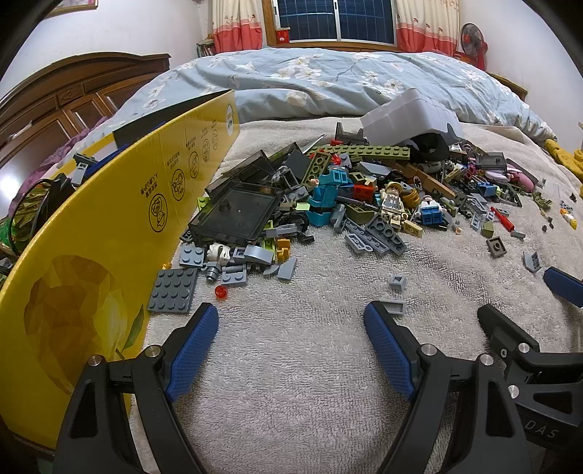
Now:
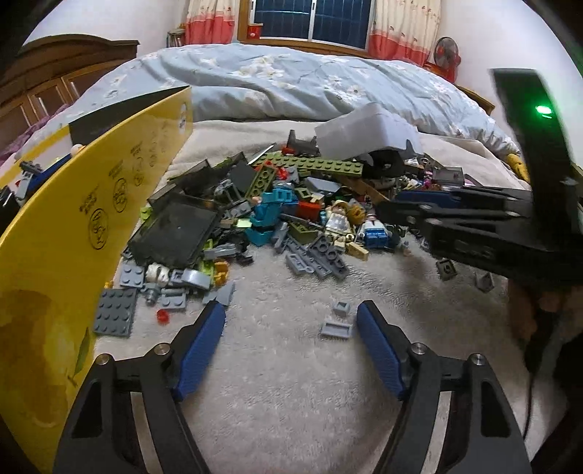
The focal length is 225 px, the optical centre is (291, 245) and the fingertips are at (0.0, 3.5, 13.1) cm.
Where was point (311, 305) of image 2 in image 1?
[370, 283]
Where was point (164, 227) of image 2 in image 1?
[223, 211]
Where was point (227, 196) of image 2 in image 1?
[284, 182]
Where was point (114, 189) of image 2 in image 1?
[173, 178]
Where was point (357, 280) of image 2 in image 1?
[413, 256]
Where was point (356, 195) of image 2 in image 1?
[406, 179]
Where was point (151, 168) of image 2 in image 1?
[205, 163]
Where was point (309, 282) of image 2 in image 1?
[368, 260]
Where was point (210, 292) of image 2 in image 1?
[271, 267]
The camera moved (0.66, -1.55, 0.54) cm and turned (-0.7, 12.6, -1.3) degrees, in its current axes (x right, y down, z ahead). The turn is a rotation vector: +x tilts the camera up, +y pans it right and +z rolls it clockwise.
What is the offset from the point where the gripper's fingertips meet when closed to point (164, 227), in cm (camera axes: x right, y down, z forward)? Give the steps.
Same point in image 1: (223, 211)
Lens distortion: significant, but it mostly cancels in the depth
With the camera's turn undone = (223, 211) rotated by (0.7, -12.6, 1.3) degrees = (165, 202)
Shift in y = 202 - 227 = -25 px
Pixels from centre = 202 - 245 = -43 px
Depth = (focal length * move down - pixels from centre * move ahead) / shift = (225 * (-1.55) - (-43) * 0.54) / (-25) = (-348.75 - (-23.22)) / (-25) = -325.53 / (-25) = 13.0 cm
Right of the camera ≈ -8.4 cm
Down from the camera ≈ -1.2 cm
Offset = (right, down, depth) - fingertips = (-8.4, -1.2, 13.0) - (0.0, 3.5, 13.1) = (-8.4, -4.7, -0.1) cm
Between the fingers? no
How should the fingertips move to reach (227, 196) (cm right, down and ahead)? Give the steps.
Same point in image 1: (284, 182)
Lens distortion: small
With the camera's turn undone = (284, 182) rotated by (0.7, -12.6, 1.3) degrees = (235, 176)
Shift in y = 176 - 196 = -20 px
Pixels from centre = 176 - 245 = -69 px
Depth = (focal length * move down - pixels from centre * move ahead) / shift = (225 * (-1.55) - (-69) * 0.54) / (-20) = (-348.75 - (-37.26)) / (-20) = -311.49 / (-20) = 15.6 cm
Right of the camera ≈ -4.7 cm
Down from the camera ≈ -3.5 cm
Offset = (right, down, depth) - fingertips = (-4.7, -3.5, 15.6) - (0.0, 3.5, 13.1) = (-4.7, -7.0, 2.5) cm
Between the fingers? no
